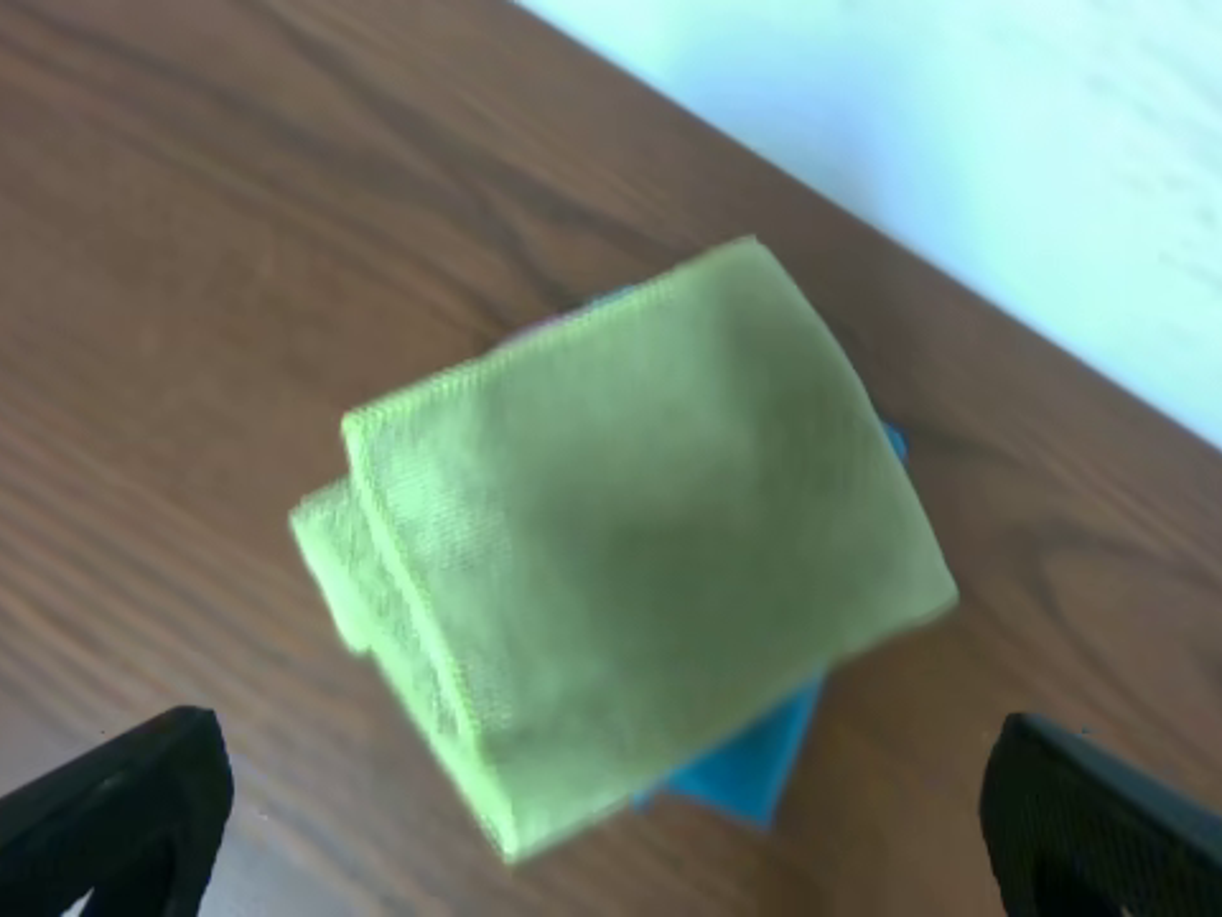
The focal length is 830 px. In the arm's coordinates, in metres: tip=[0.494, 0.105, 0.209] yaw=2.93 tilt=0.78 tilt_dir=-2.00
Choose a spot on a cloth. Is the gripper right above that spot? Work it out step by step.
Cloth: at (619, 536)
Spot straight below the gripper: (494, 734)
Gap right in the image ≈ 0.028 m
Gap up in the image ≈ 0.049 m
Image right, in the arm's axes = (cos(yaw), sin(yaw)) = (cos(2.93), sin(2.93)) = (-0.978, 0.210)
Image up, in the arm's axes = (-sin(yaw), cos(yaw)) = (-0.210, -0.978)
Move = gap right × image right + gap up × image up = 0.028 × (-0.978, 0.210) + 0.049 × (-0.210, -0.978) = (-0.038, -0.042) m
Target = tip + move = (0.494, 0.105) + (-0.038, -0.042) = (0.456, 0.063) m
Length of the move = √((-0.038)² + (-0.042)²) = 0.057 m
Lined up (within 0.02 m)? 0.057 ≥ 0.02, so no
